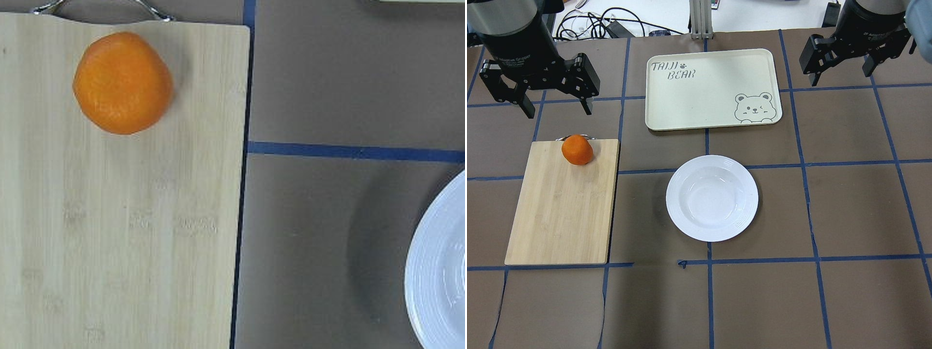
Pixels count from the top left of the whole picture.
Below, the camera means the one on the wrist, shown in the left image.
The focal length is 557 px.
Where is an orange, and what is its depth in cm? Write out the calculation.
Location: (123, 82)
Endpoints: (86, 48), (157, 120)
Size in pixels = √((157 - 86)² + (120 - 48)²) = 101 px
Real size ≈ 7.0 cm
Depth = focal length × real size / size in pixels = 557 × 7.0 / 101 = 38.6 cm
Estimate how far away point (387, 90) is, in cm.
45.8
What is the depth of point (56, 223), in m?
0.484
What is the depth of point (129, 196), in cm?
47.5
